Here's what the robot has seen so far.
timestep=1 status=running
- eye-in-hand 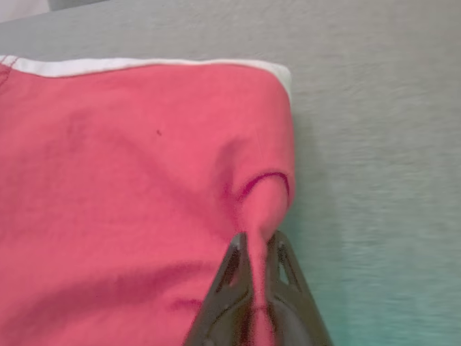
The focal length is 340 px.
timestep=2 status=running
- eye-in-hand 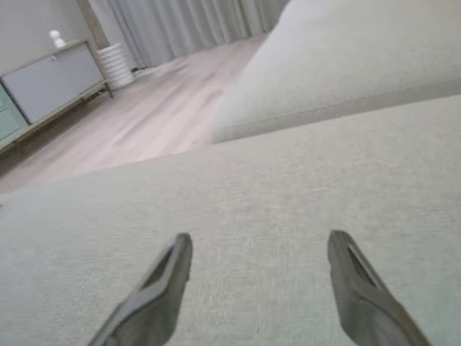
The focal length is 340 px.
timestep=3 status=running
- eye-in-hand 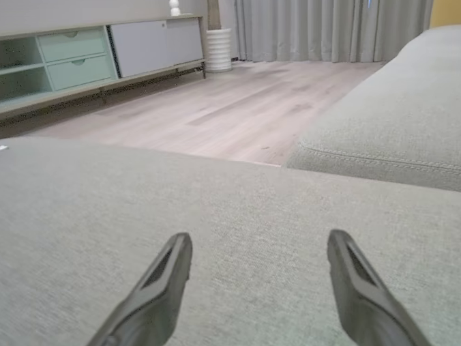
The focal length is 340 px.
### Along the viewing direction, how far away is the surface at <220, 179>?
~281 mm

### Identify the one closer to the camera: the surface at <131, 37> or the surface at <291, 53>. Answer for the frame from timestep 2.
the surface at <291, 53>

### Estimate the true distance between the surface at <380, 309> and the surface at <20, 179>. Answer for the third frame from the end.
~182 mm

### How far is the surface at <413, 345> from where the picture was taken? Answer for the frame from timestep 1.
~91 mm

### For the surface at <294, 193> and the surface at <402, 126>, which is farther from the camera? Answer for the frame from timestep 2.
the surface at <402, 126>

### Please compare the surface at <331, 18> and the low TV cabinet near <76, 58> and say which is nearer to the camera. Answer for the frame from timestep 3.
the low TV cabinet near <76, 58>

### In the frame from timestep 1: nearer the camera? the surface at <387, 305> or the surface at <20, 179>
the surface at <387, 305>

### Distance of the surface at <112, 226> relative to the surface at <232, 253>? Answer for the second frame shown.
~139 mm

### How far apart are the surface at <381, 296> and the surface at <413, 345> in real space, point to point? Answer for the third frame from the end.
~17 mm

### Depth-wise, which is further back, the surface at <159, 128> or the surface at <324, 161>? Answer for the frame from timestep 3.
the surface at <159, 128>

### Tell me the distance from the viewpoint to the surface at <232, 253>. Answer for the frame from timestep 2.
~220 mm

